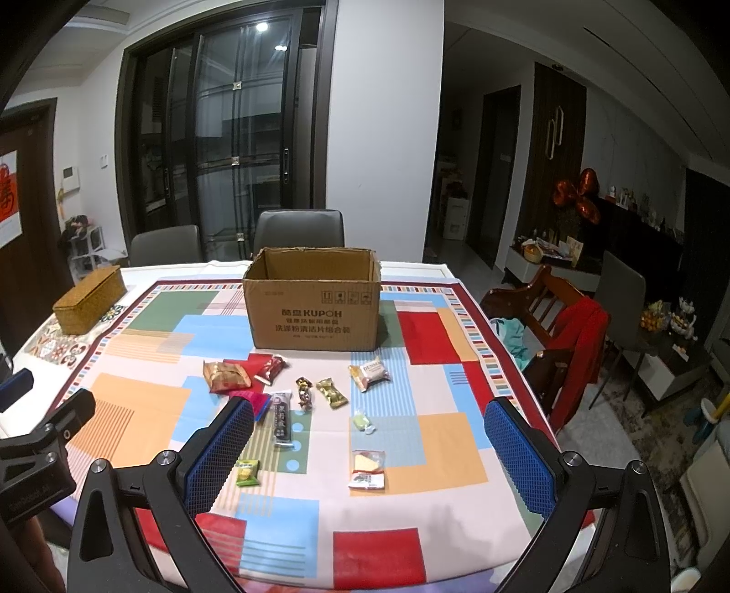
Question: What depth would a depth sensor at the camera report for the yellow wedge seen at (367, 465) (mm)? Use a full sentence.
Answer: The distance from the camera to the yellow wedge seen at (367, 465) is 323 millimeters.

Question: So how far is the twisted brown sweet seen at (305, 393) from the pale green sweet seen at (363, 421) (mm)? Use a full sentence.
Answer: Measured in 3D, the distance from the twisted brown sweet seen at (305, 393) to the pale green sweet seen at (363, 421) is 99 millimeters.

Question: Is the separation between the green-and-yellow sweet seen at (247, 472) and the camera under 200 millimeters? Return a boolean.
Answer: False

